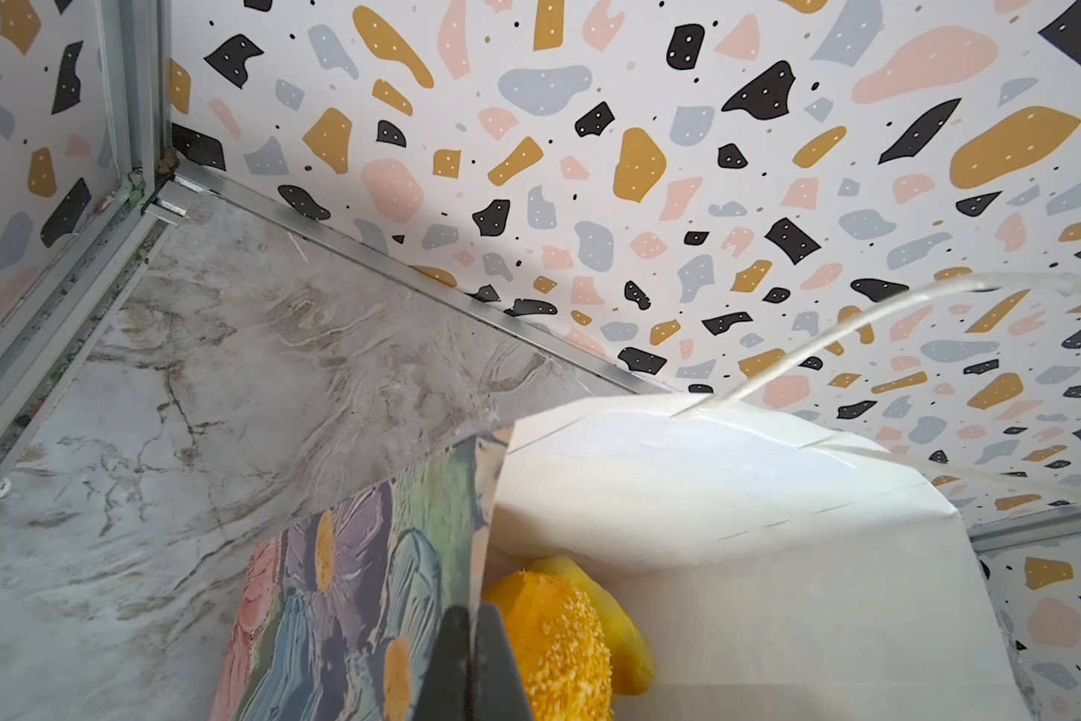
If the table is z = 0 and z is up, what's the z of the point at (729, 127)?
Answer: 9.4 inches.
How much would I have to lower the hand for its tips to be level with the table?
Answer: 10.2 inches.
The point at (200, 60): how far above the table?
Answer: 3.2 inches.
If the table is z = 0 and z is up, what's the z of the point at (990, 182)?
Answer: 12.0 inches.
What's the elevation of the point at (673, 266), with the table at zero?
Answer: 4.8 inches.
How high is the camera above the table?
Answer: 14.0 inches.
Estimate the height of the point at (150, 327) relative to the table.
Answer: 0.0 inches.
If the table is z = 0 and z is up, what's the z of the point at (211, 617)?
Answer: 0.0 inches.
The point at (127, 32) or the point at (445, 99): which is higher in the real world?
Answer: The point at (445, 99).
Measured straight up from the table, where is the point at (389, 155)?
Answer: 3.3 inches.
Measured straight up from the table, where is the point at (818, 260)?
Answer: 7.7 inches.
